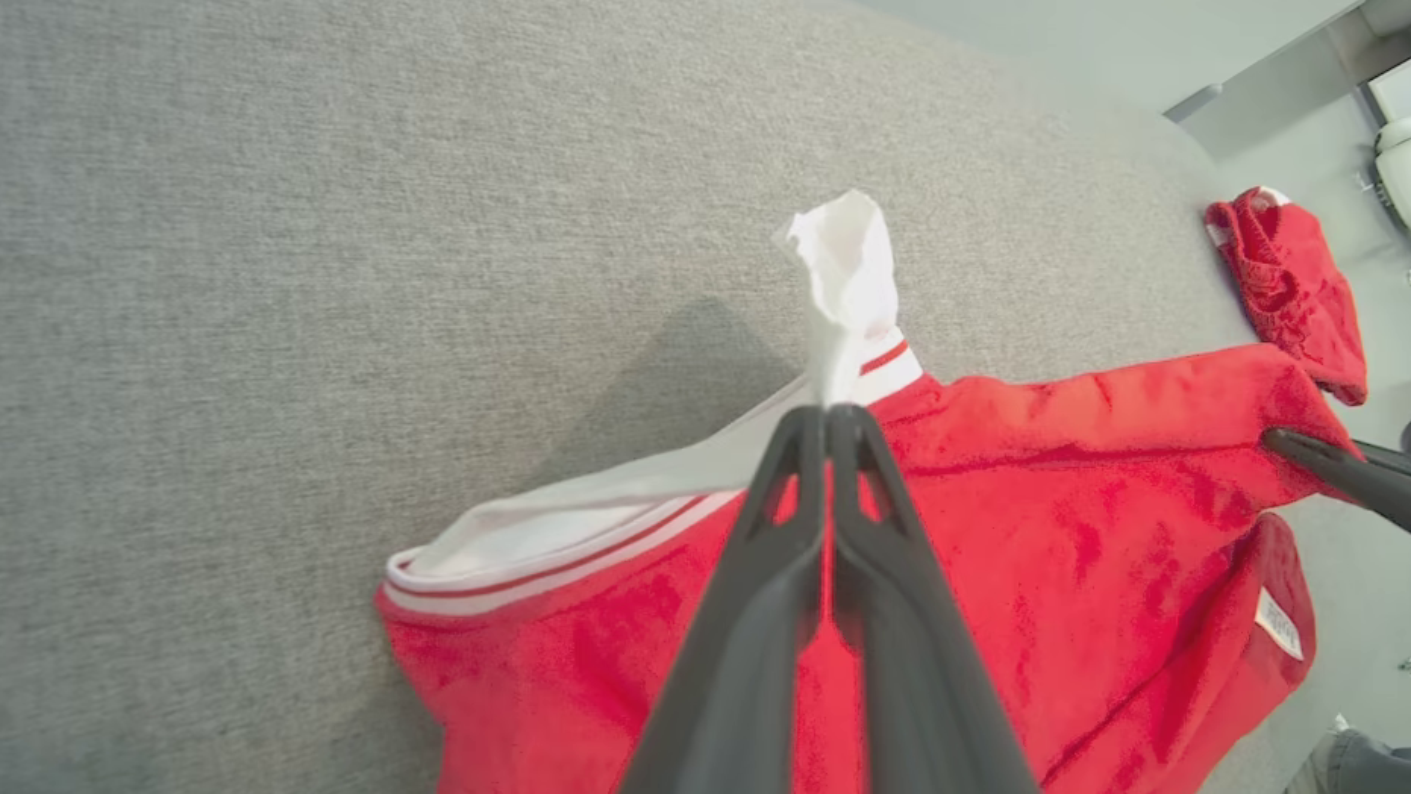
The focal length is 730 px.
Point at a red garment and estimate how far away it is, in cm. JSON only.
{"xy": [1298, 300], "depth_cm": 54.2}
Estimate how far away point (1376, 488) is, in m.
0.31
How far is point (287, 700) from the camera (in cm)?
15.0
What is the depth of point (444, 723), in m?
0.16
